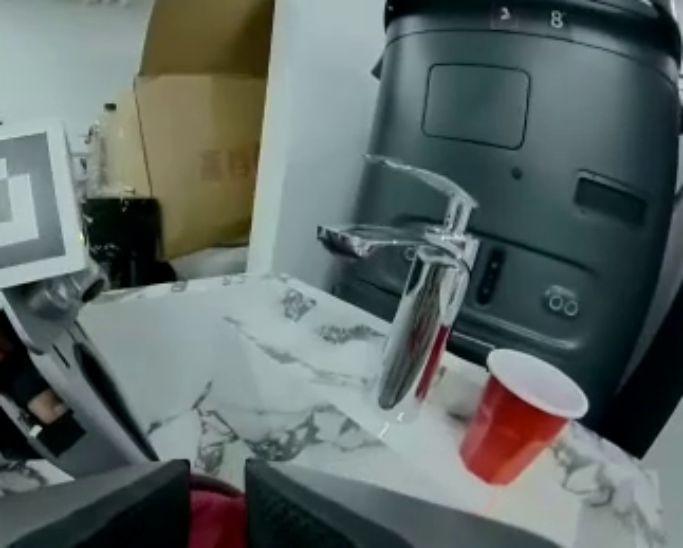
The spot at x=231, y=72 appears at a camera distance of 768 millimetres.
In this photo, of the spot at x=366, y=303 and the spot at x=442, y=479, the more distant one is the spot at x=366, y=303.
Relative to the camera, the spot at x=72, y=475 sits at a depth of 88 millimetres.
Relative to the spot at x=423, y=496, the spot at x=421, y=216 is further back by 348 millimetres.
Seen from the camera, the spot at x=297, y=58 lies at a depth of 642 millimetres.
